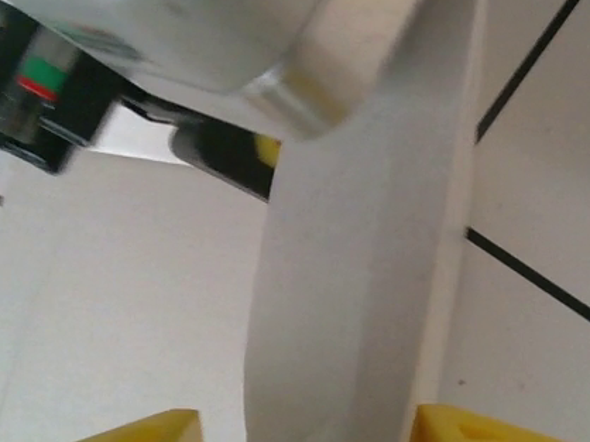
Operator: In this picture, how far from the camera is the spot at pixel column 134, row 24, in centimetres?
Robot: 4.3 cm
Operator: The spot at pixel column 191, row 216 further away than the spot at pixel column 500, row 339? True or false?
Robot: true
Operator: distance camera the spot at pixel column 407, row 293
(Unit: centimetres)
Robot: 9.9 cm
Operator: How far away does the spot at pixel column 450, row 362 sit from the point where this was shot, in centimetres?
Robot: 19.0 cm
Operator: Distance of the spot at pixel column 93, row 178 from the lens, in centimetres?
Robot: 23.0 cm
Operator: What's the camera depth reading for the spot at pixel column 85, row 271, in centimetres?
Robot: 22.7 cm
